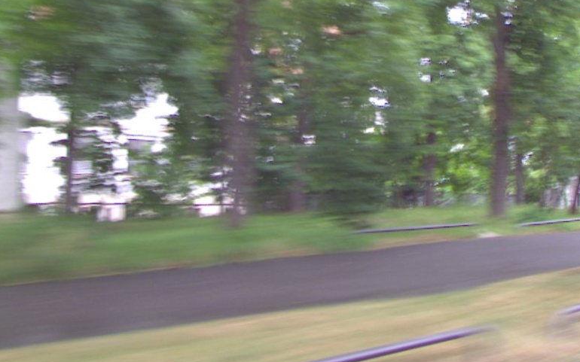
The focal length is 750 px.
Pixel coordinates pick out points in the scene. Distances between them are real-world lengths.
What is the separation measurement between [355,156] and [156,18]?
16.4 ft

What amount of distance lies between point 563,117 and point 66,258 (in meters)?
15.0

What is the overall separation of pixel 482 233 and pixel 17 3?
8.90 m

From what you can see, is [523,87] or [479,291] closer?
[479,291]

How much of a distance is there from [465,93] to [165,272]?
20.2 metres

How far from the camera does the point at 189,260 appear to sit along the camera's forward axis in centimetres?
984

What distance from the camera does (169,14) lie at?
1480cm

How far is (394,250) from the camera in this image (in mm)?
11284

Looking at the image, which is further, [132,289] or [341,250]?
[341,250]

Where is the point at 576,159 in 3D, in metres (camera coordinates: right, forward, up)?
(8.19, 21.47, 0.59)

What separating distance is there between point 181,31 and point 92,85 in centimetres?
239

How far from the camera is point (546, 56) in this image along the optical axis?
18154 mm

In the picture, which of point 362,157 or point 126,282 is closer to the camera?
point 126,282

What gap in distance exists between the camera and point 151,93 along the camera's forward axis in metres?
14.8

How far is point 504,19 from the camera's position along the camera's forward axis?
716 inches

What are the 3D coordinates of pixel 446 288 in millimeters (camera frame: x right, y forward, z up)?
(1655, 7932, -1096)

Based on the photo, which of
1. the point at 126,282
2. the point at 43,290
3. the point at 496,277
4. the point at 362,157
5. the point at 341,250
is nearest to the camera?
the point at 43,290

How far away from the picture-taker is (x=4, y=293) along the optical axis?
741 centimetres

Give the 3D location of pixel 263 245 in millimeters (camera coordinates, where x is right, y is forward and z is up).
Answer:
(-379, 10645, -889)

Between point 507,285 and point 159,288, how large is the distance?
370cm

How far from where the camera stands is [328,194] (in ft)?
44.6

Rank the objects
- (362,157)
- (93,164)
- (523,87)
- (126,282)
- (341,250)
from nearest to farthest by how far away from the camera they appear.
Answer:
(126,282)
(341,250)
(362,157)
(523,87)
(93,164)

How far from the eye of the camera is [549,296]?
24.1ft
